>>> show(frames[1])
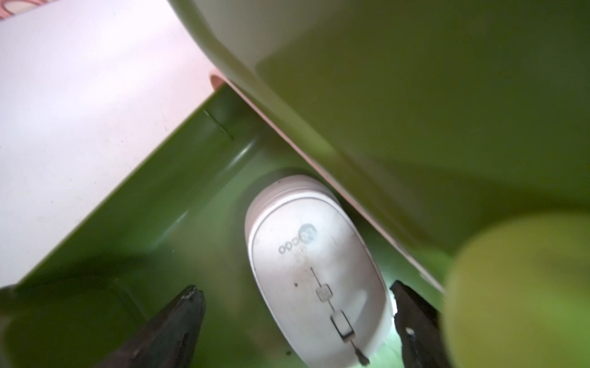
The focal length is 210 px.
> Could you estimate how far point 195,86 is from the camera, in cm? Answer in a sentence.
From the viewpoint of this photo, point 195,86 is 24.6 centimeters away.
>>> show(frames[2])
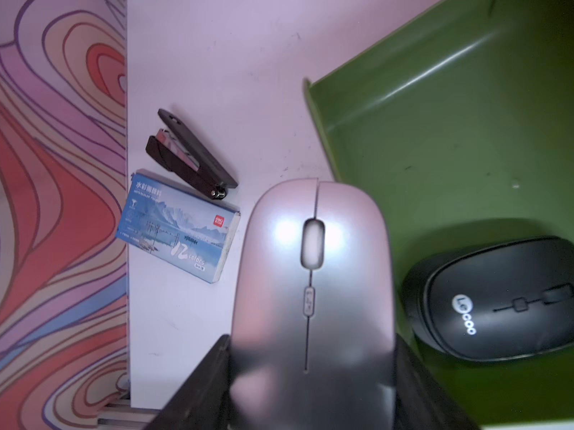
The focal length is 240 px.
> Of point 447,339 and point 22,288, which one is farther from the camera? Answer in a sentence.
Of point 22,288 and point 447,339, the one farther from the camera is point 22,288.
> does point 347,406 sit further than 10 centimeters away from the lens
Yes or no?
No
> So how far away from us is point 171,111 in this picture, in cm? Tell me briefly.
The distance from the camera to point 171,111 is 40.5 centimeters.
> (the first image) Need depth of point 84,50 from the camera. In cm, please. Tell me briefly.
From the lens, point 84,50 is about 25.1 centimeters away.
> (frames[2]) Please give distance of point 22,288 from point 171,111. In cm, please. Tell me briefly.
Going straight from point 22,288 to point 171,111 covers 29.1 centimeters.
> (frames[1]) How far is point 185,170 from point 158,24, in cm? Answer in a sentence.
Taking depth into account, point 185,170 and point 158,24 are 25.5 centimeters apart.
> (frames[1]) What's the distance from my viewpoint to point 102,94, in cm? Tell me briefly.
The scene depth at point 102,94 is 23.6 centimeters.
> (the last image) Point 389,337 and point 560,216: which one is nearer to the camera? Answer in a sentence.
Checking point 389,337 against point 560,216, the one with less depth is point 389,337.
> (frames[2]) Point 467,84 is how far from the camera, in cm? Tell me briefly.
The camera is separated from point 467,84 by 15.0 centimeters.
